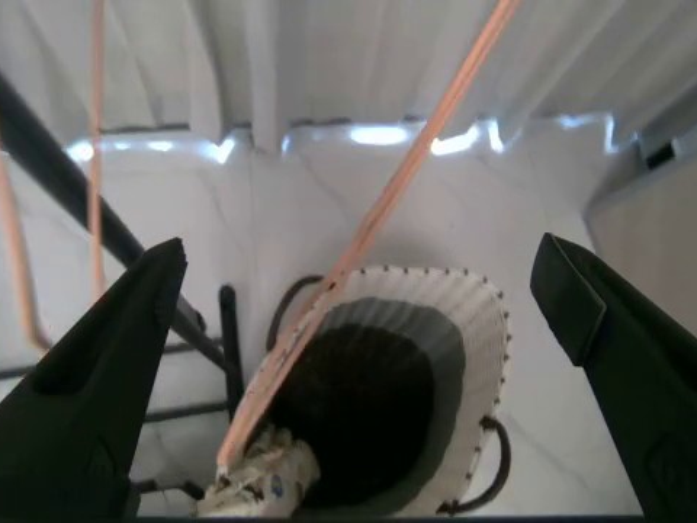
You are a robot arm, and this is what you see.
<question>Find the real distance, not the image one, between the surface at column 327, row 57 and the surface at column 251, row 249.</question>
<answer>48.5 centimeters</answer>
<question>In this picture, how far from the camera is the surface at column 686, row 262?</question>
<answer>108.0 centimeters</answer>
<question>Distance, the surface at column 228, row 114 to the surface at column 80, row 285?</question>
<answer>54.6 centimeters</answer>
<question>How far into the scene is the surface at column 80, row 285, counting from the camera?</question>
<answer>108.8 centimeters</answer>
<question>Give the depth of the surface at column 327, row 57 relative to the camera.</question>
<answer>105.6 centimeters</answer>
